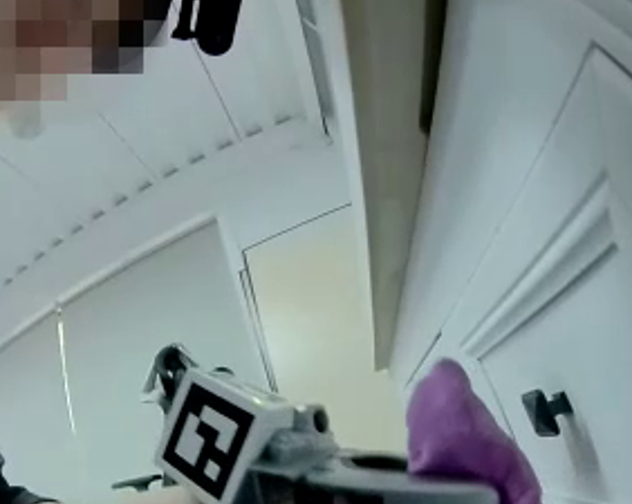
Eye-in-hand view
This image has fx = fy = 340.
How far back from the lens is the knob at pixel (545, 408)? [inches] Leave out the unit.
6.4
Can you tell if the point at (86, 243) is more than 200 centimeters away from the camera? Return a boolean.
true
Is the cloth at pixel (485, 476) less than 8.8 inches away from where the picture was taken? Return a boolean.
true
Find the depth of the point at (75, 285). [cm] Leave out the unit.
272.3
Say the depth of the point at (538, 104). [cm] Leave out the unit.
13.2
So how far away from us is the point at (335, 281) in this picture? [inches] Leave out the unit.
65.4
